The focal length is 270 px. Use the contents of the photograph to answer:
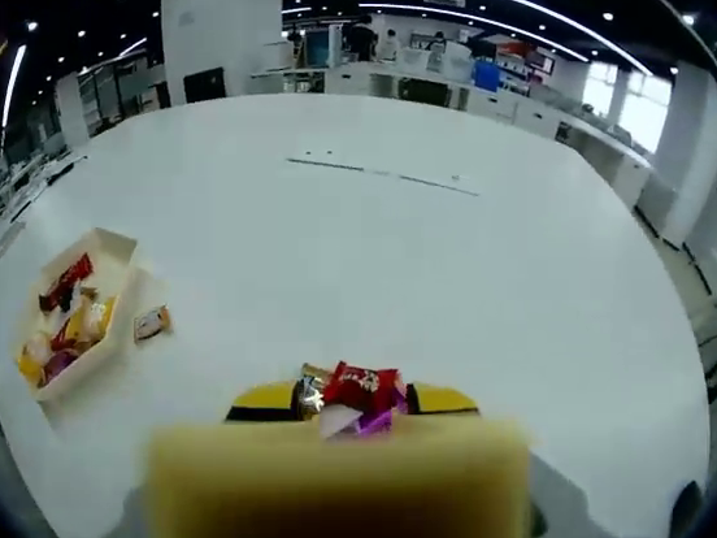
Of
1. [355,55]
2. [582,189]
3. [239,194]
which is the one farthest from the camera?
[355,55]

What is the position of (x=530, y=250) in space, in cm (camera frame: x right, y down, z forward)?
(19.5, -2.0, 26.7)

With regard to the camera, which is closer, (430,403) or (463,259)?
(430,403)

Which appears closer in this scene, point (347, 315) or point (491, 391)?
point (491, 391)

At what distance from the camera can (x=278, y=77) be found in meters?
2.523

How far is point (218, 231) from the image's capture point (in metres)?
0.267

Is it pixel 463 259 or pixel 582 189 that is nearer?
pixel 463 259

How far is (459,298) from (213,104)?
1139 mm

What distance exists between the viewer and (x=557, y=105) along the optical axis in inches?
96.92

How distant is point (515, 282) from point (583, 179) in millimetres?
509

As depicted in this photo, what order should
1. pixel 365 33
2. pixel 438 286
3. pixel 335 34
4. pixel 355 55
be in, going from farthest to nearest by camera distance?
pixel 365 33
pixel 355 55
pixel 335 34
pixel 438 286

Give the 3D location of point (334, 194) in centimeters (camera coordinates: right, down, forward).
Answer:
(-2.9, -9.0, 32.3)

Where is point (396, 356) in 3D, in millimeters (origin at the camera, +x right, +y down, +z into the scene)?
(26, 60, 180)

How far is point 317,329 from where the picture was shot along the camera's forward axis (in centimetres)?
19.3

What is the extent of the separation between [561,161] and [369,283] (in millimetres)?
674

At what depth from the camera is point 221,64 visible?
187.7 centimetres

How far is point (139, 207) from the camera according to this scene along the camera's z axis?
30.6cm

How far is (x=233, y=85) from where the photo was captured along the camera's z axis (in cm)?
207.5

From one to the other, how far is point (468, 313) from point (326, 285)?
0.385 feet

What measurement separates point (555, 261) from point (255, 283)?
31.4 cm

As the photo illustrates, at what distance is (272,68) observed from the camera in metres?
1.970

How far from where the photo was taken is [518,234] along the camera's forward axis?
286 millimetres

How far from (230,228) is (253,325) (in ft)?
0.433
